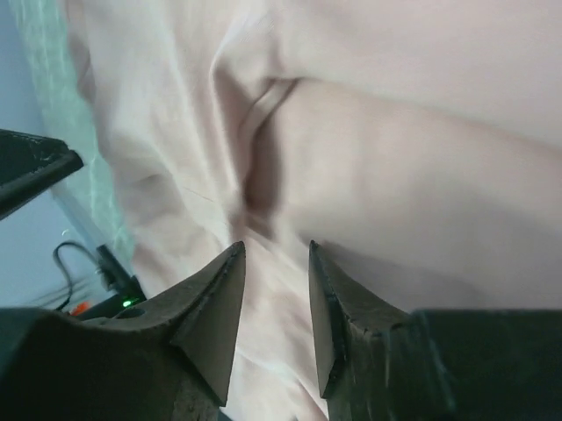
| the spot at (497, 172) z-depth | 86 mm |
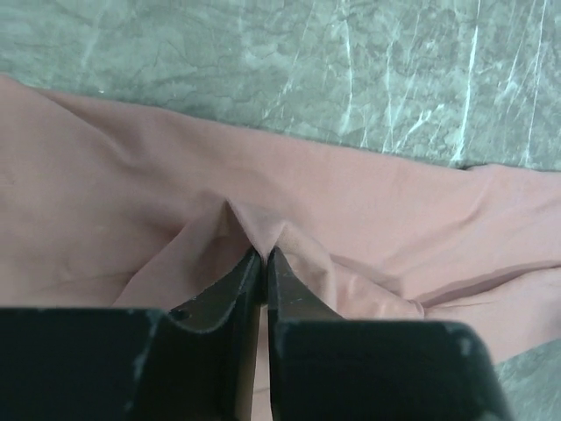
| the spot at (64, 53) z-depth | 135 mm |
